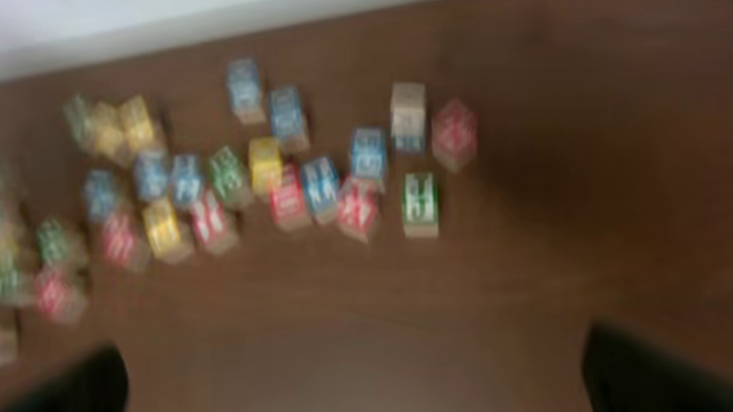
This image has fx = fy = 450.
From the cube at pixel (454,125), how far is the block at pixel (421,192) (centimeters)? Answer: approximately 7.1 centimeters
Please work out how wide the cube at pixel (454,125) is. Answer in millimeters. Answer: approximately 38 millimeters
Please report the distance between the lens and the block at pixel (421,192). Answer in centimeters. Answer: approximately 40.0 centimeters
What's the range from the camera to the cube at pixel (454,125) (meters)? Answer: approximately 0.413 meters
